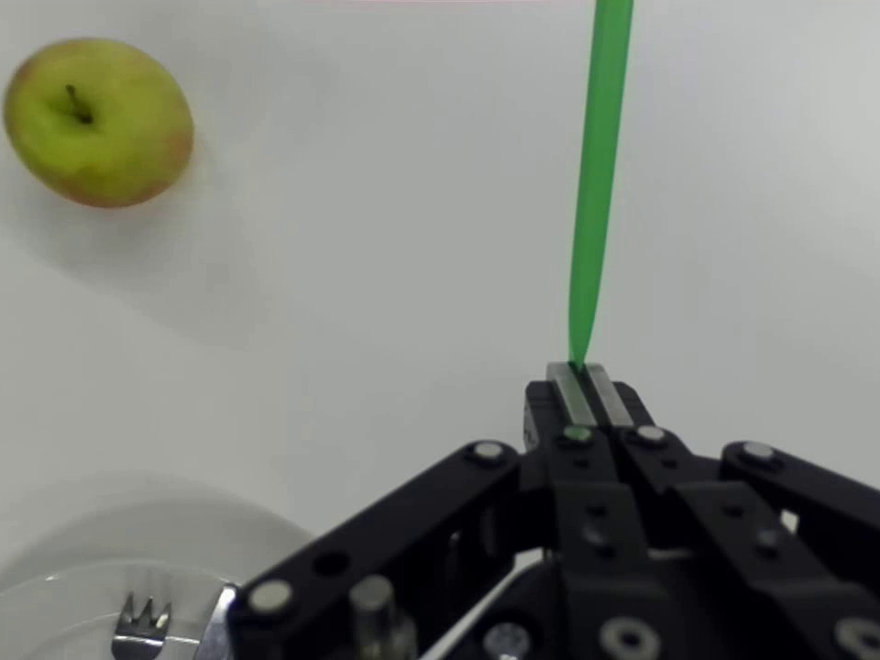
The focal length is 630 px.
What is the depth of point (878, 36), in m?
0.337
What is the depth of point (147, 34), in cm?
29.1
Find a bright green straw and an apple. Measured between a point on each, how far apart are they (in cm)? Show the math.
Bright green straw: at (587, 287), depth ~ 16.7 cm
Apple: at (98, 120), depth ~ 23.8 cm
Gap in the image plane ~ 18.3 cm
Depth gap = 23.8 - 16.7 = 7.1 cm
Distance = sqrt(gap in the image plane**2 + depth gap**2) = sqrt(18.3**2 + 7.1**2) = 19.6 cm
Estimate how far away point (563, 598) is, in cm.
7.9
